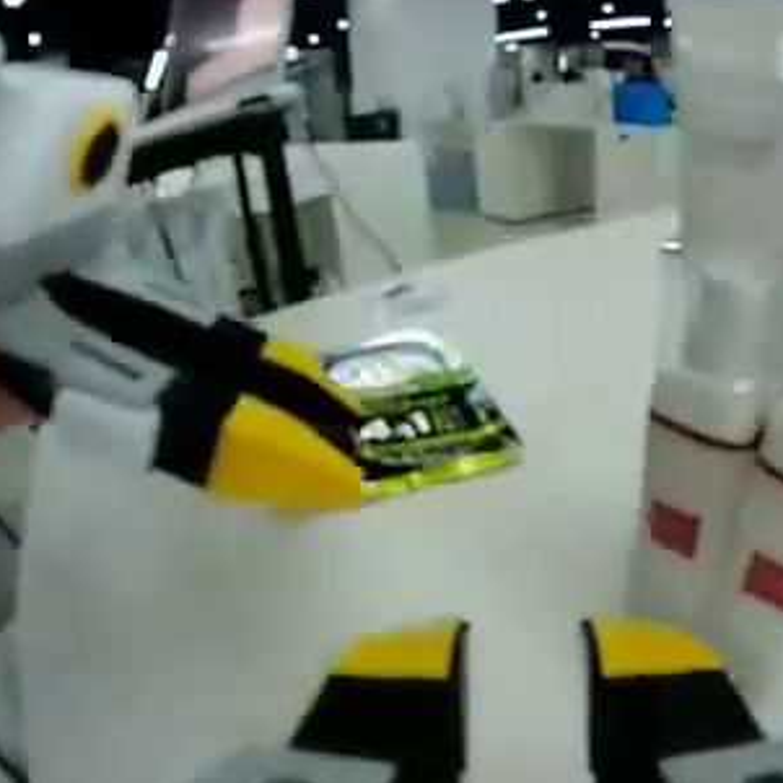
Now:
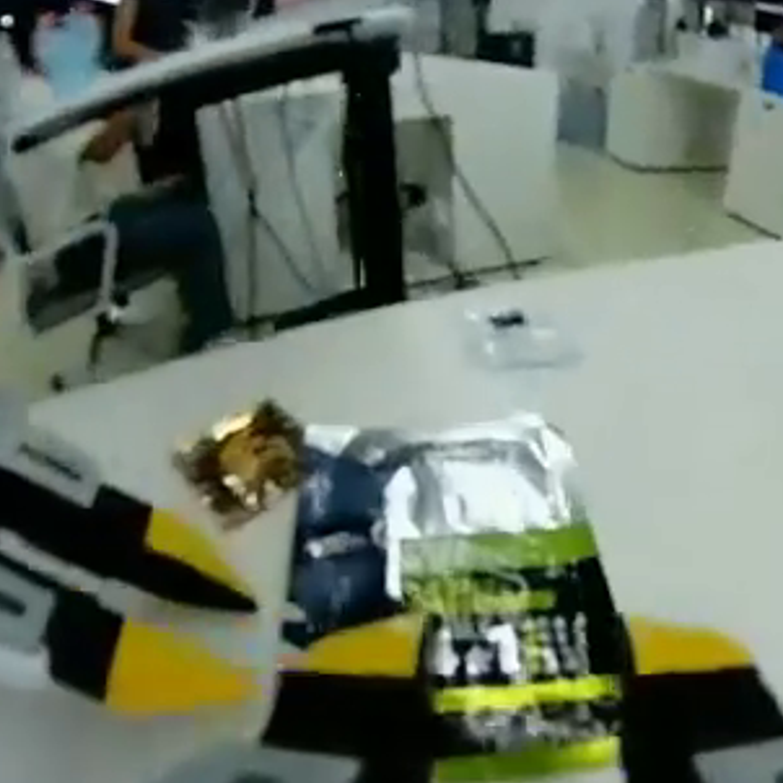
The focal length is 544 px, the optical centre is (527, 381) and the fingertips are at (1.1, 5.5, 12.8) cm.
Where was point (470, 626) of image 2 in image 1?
[398, 415]
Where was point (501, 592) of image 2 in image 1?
[418, 400]
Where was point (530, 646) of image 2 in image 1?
[436, 419]
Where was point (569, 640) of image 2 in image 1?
[461, 416]
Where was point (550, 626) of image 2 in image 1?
[449, 411]
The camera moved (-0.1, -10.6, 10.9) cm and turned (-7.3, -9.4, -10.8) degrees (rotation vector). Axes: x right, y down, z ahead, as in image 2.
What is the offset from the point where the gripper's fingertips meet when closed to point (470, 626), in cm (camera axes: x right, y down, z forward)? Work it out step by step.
Match in image 1: (398, 415)
Lens distortion: noticeable, but triangulation still works here
Without the rotation = (398, 415) rotated by (7.3, 9.4, 10.8) degrees = (491, 330)
Parallax in y = 330 - 626 = -296 px
Pixels from centre = 330 - 381 = -51 px
Depth = (focal length * move down - pixels from centre * move ahead) / parallax = (544 * (-10.6) - (-51) * 10.9) / (-296) = (-5766.4 - (-555.9)) / (-296) = -5210.5 / (-296) = 17.6 cm
Right of the camera ~ -2.0 cm
Down from the camera ~ 8.6 cm
Offset = (right, down, depth) - fingertips = (-2.0, 8.6, 17.6) - (1.1, 5.5, 12.8) = (-3.1, 3.1, 4.8) cm
Between the fingers? no
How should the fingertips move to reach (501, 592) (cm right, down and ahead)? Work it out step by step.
Match in image 1: (418, 400)
Lens distortion: small
Without the rotation = (418, 400) rotated by (7.3, 9.4, 10.8) degrees = (513, 319)
Parallax in y = 319 - 592 = -273 px
Pixels from centre = 319 - 381 = -62 px
Depth = (focal length * move down - pixels from centre * move ahead) / parallax = (544 * (-10.6) - (-62) * 10.9) / (-273) = (-5766.4 - (-675.8)) / (-273) = -5090.6 / (-273) = 18.6 cm
Right of the camera ~ -0.9 cm
Down from the camera ~ 7.6 cm
Offset = (right, down, depth) - fingertips = (-0.9, 7.6, 18.6) - (1.1, 5.5, 12.8) = (-2.0, 2.1, 5.8) cm
Between the fingers? no
